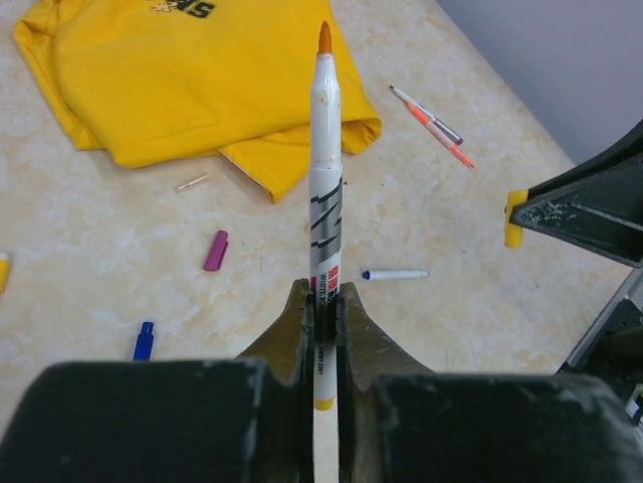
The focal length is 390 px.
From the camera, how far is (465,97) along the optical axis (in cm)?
64.5

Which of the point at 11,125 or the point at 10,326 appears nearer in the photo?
the point at 10,326

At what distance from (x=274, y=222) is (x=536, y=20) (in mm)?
623

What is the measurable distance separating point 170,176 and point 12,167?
128mm

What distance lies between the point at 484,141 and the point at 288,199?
1.176 ft

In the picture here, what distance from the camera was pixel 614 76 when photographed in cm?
63.5

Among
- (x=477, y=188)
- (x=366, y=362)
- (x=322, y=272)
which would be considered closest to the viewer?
(x=366, y=362)

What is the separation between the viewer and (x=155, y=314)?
0.330 metres

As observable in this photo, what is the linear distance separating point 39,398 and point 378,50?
0.662m

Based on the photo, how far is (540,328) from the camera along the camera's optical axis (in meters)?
0.487

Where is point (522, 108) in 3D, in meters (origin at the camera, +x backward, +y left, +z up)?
(-0.698, -0.352, 0.240)

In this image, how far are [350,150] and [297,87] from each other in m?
0.100

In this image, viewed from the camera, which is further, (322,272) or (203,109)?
(203,109)

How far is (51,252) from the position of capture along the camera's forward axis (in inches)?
12.61

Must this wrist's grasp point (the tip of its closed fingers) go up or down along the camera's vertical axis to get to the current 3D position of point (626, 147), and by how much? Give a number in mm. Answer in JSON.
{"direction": "up", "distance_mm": 80}

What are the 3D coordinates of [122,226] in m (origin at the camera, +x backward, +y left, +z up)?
(-0.350, 0.184, 0.014)

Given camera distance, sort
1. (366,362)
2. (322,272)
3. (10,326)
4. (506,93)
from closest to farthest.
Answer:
(366,362) → (322,272) → (10,326) → (506,93)

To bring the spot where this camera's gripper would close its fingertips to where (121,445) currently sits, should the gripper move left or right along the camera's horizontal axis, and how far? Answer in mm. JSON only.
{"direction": "left", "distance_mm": 17}

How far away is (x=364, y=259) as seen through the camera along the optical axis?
1.420ft

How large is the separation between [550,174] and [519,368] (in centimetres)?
35.2

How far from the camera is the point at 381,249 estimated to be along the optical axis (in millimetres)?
448

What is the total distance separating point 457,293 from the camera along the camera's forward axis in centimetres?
46.2

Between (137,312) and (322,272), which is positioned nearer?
(322,272)

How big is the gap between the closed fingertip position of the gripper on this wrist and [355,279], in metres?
0.271

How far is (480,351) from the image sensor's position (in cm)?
43.8

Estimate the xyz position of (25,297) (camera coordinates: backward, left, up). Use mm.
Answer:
(-300, 233, -43)

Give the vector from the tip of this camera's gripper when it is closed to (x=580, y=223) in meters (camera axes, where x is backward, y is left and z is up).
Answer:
(-0.102, -0.163, 0.031)
